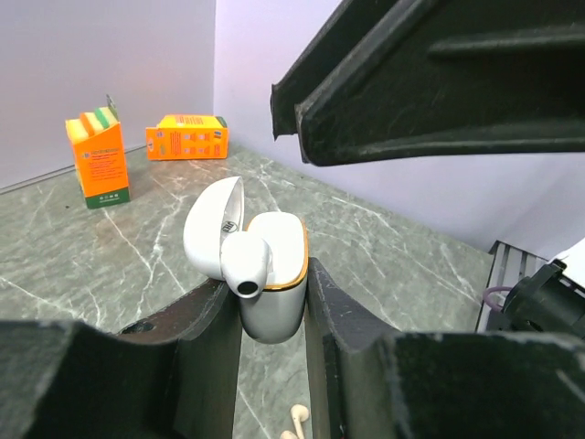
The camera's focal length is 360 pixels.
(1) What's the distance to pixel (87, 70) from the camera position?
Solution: Somewhere near 62.7 centimetres.
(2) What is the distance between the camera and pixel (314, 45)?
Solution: 10.8 centimetres.
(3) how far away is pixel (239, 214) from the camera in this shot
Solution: Approximately 13.4 centimetres.
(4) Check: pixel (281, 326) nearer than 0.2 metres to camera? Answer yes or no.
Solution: yes
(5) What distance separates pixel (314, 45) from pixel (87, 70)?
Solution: 67.2 centimetres
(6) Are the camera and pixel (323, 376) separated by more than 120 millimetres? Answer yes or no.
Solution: no
